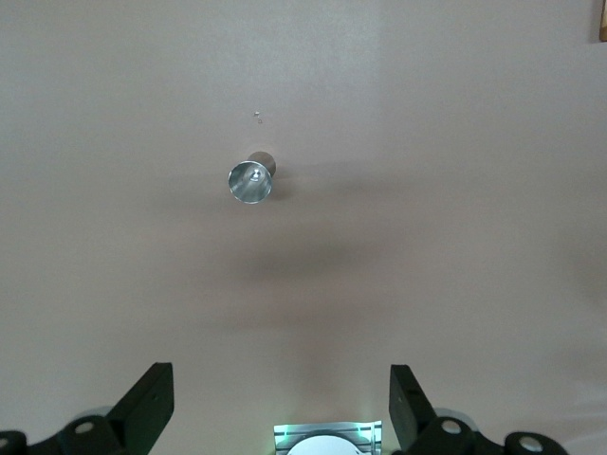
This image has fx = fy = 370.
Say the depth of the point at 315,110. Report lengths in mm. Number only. 490
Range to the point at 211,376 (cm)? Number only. 62.4
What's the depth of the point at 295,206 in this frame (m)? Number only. 0.532
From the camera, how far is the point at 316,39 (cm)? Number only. 46.3
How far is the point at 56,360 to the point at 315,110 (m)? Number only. 0.586
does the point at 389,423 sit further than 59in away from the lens Nope
